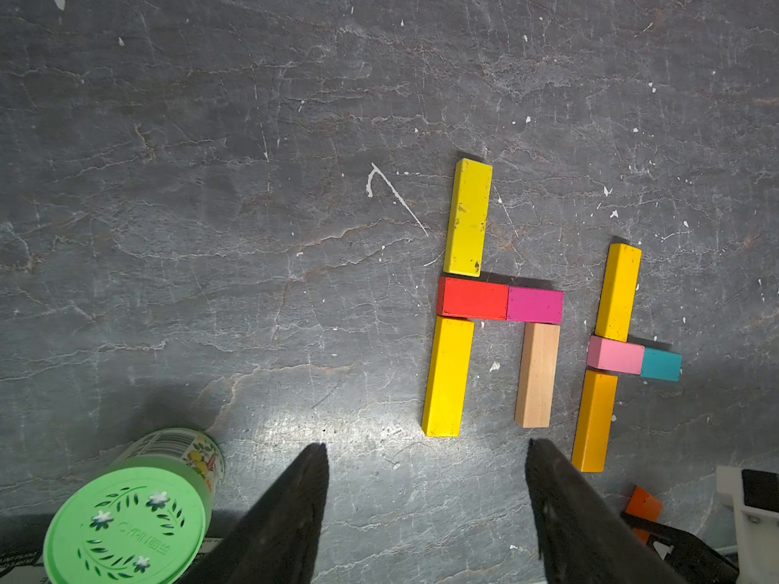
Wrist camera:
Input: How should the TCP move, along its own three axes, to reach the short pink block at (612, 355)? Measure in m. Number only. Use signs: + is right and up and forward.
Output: (+0.183, -0.121, +0.195)
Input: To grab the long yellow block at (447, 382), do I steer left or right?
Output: right
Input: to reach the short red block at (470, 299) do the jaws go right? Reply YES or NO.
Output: YES
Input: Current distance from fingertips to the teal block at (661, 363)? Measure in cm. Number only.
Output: 35.5
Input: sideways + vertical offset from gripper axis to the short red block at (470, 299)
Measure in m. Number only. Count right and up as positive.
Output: (+0.034, -0.046)
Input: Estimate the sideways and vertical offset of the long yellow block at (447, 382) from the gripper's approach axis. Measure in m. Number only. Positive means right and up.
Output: (+0.015, -0.101)
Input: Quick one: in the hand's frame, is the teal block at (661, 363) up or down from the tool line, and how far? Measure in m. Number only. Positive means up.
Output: -0.143
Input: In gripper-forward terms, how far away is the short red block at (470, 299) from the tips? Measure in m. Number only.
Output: 0.172
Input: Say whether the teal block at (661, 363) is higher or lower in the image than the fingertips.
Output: higher
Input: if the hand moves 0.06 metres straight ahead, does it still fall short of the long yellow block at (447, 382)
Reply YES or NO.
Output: YES
